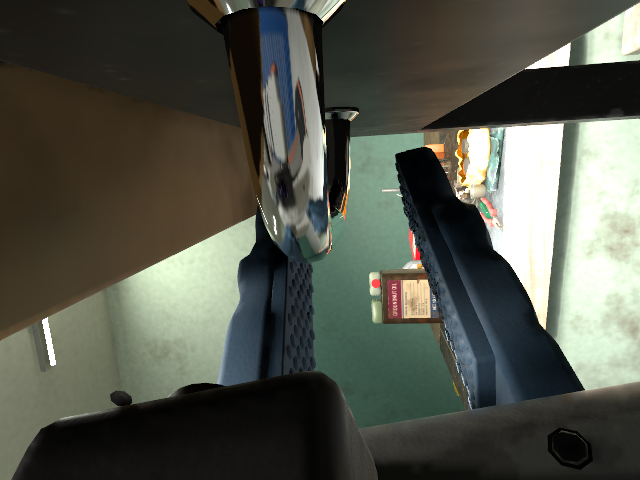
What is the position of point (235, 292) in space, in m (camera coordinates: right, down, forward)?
(-0.602, 0.374, 2.885)

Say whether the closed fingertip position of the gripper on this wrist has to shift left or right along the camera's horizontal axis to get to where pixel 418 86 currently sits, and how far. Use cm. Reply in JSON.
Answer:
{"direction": "right", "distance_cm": 3.7}

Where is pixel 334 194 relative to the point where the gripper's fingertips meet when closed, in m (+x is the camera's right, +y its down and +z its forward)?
(0.011, -0.005, 0.007)

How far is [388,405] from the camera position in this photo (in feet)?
9.599

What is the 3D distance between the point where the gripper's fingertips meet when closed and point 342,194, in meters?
0.020

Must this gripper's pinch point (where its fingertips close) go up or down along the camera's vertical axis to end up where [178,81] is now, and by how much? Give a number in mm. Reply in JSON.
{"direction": "up", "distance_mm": 29}

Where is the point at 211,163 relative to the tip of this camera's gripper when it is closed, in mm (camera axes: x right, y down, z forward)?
(-49, -27, 65)

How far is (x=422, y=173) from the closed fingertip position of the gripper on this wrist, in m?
0.042

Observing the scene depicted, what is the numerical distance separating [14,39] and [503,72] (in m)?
0.115

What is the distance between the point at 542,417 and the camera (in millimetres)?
48

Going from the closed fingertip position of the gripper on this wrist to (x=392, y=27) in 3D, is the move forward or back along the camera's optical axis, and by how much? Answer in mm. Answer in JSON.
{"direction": "back", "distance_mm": 65}

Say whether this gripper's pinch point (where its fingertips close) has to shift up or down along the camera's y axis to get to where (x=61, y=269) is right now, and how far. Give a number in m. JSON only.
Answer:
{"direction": "down", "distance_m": 0.018}

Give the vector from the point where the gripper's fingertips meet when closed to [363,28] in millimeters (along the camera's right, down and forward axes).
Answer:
(13, -26, -65)

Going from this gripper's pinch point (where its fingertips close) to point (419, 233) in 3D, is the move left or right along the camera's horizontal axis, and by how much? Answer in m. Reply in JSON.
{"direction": "right", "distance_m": 0.030}

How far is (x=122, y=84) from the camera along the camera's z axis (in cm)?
10.4

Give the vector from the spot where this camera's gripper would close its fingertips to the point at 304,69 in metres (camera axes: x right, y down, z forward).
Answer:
(0.004, -0.011, -0.085)

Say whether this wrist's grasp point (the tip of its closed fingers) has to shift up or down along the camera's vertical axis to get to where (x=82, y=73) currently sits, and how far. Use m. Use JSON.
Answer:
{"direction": "up", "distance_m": 0.026}

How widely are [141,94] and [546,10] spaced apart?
0.338 ft

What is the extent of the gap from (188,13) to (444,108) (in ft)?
0.518

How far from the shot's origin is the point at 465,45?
85 mm
